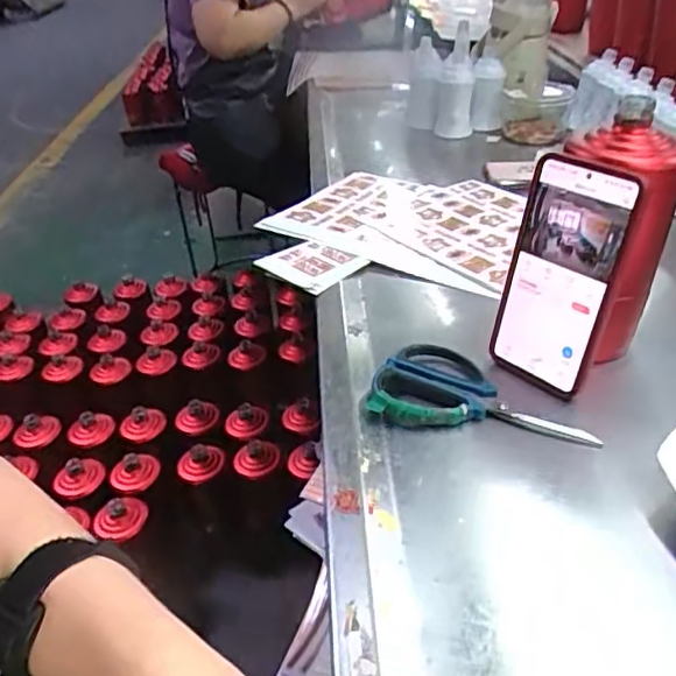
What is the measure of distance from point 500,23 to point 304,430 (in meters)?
0.758

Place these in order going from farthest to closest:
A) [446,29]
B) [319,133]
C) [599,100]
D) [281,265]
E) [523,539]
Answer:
[446,29], [319,133], [599,100], [281,265], [523,539]

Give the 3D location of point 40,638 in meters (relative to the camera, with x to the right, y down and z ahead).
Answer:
(-0.115, 0.116, 0.252)

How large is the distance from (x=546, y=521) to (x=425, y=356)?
0.165 m

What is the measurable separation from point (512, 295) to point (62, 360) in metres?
1.059

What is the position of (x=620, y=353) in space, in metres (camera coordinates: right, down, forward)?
(0.233, 0.013, 0.540)

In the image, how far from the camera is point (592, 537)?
1.300 ft

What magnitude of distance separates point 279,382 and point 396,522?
2.731 feet

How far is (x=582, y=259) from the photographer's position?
0.465 meters

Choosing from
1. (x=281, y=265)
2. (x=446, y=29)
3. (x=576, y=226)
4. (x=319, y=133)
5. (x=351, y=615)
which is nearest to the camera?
(x=351, y=615)

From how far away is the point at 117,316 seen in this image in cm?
144.9

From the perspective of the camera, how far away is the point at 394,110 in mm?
1122

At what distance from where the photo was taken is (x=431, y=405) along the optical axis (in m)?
0.485

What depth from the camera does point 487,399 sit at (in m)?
0.490

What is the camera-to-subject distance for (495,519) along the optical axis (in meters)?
0.407

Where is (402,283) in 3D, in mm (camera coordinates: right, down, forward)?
(66, -55, 663)

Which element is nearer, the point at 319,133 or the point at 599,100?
the point at 599,100

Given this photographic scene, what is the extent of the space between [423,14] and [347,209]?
41.46 inches

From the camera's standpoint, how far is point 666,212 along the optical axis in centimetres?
47.7

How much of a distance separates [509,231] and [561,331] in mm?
279

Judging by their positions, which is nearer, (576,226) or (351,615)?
(351,615)

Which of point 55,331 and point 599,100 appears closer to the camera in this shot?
point 599,100

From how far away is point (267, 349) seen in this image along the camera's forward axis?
1291mm
